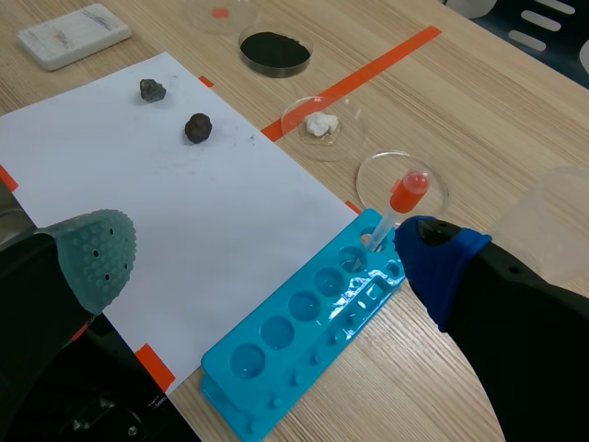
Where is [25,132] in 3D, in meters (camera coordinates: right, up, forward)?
(-0.260, 0.082, 0.335)

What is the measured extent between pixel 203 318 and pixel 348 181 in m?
0.183

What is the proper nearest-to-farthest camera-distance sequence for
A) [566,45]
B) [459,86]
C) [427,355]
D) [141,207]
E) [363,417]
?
[363,417] < [427,355] < [141,207] < [459,86] < [566,45]

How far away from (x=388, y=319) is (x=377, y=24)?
408mm

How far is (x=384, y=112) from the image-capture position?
1.338 feet

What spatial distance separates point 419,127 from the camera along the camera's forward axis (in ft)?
1.323

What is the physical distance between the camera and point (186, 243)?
11.83 inches

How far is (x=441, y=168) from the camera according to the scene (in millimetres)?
377

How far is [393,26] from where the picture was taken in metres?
0.498

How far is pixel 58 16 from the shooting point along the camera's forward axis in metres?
0.422

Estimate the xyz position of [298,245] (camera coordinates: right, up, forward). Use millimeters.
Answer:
(-2, -23, 312)

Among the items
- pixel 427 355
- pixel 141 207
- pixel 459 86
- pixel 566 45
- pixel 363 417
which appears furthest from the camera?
pixel 566 45

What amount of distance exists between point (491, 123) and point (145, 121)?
15.20 inches

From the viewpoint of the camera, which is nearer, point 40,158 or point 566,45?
point 40,158

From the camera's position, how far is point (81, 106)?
1.177 feet

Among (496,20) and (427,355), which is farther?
(496,20)

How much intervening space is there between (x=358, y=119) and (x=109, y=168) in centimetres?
25.7

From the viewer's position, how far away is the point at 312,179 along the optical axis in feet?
1.146

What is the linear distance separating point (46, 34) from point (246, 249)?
33.2 centimetres

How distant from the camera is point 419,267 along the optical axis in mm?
107

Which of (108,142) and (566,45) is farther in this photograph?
(566,45)

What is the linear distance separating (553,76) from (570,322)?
21.81 inches

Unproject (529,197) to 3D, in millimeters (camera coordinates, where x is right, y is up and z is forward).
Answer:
(175, 16, 272)
